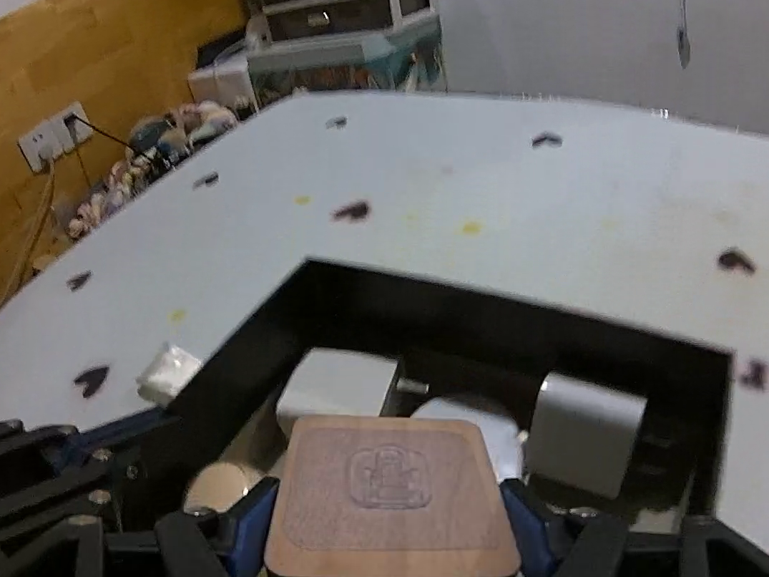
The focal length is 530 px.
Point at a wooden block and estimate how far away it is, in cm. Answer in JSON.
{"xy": [390, 520], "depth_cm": 11.0}
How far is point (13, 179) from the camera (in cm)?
83.7
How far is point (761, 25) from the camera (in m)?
0.677
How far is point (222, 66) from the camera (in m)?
1.066
